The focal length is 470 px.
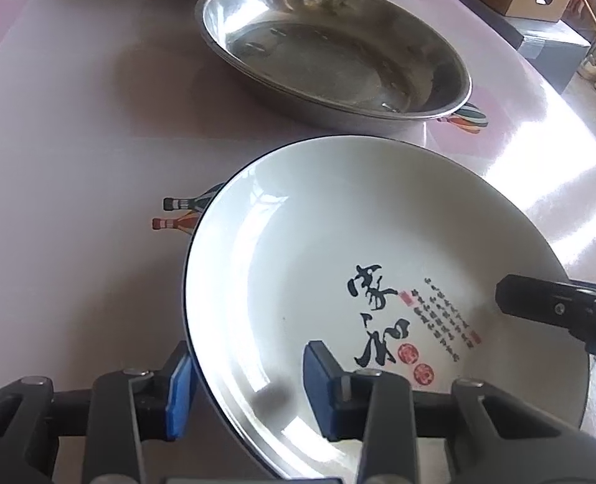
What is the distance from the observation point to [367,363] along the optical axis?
0.180 meters

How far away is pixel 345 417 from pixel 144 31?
0.318 metres

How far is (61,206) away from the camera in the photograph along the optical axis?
0.202m

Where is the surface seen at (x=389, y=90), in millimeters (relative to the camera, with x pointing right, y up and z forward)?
(69, 111, 326)

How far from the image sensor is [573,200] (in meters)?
0.315

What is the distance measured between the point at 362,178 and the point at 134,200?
0.362 feet

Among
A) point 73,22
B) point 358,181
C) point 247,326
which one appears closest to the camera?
point 247,326

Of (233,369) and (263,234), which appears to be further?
(263,234)

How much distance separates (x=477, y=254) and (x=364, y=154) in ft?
0.242

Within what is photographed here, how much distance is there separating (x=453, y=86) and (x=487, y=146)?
54 millimetres

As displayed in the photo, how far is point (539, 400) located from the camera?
0.167 meters

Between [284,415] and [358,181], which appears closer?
[284,415]

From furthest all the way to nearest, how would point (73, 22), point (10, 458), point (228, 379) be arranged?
point (73, 22), point (228, 379), point (10, 458)

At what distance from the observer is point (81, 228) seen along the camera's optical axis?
19.8 cm

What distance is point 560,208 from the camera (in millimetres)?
302

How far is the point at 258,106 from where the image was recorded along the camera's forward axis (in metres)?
0.282

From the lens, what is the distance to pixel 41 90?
0.812 feet

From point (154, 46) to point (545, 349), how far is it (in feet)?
1.011

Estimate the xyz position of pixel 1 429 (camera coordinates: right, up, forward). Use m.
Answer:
(-0.056, -0.036, 0.070)

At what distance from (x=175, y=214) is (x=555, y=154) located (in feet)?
1.031

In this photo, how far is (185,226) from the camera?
0.214 m

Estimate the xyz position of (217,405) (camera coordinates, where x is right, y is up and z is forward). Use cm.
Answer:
(-2.3, -4.8, 12.9)

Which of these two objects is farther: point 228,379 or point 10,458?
point 228,379
